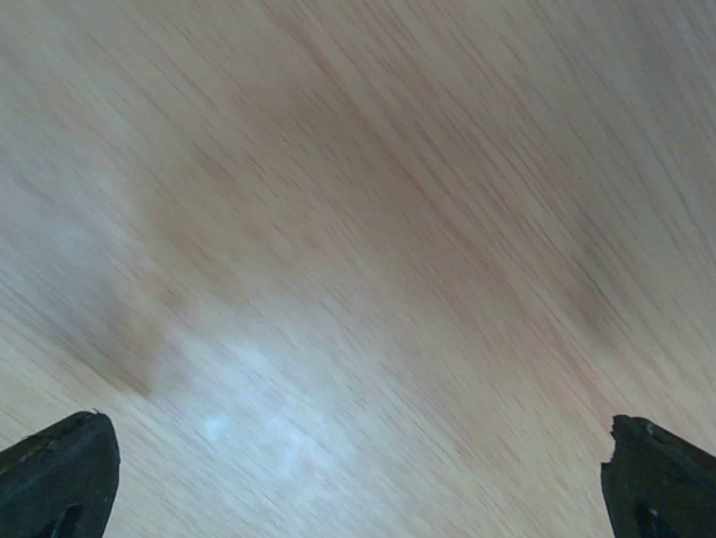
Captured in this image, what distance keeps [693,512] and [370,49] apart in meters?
0.08

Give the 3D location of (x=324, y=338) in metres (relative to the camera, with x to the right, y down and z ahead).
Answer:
(-0.007, 0.014, 0.108)

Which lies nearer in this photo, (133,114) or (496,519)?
(133,114)

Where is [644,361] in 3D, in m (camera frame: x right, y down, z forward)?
(0.064, 0.020, 0.117)

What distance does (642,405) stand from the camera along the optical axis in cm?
12.1

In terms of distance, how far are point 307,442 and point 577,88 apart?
0.09 metres

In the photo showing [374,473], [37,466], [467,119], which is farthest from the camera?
[374,473]

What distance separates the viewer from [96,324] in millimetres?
103

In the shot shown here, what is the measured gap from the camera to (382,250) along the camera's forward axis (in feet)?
0.34

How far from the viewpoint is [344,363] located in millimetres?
111

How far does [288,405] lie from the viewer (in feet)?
0.37

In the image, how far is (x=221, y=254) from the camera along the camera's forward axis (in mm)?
101

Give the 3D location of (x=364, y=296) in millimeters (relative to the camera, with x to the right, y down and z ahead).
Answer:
(1, 5, 106)

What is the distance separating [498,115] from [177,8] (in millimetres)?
58

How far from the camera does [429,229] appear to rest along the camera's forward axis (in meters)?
0.10

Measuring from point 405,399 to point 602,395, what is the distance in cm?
4.5

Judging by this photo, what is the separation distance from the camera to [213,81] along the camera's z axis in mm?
90

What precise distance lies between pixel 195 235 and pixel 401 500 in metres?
0.08

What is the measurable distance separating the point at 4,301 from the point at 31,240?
0.55 inches

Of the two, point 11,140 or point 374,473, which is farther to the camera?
point 374,473

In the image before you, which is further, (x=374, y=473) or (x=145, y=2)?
(x=374, y=473)

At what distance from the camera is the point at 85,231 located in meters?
0.10

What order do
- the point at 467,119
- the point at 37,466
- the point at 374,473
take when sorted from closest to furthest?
the point at 37,466, the point at 467,119, the point at 374,473
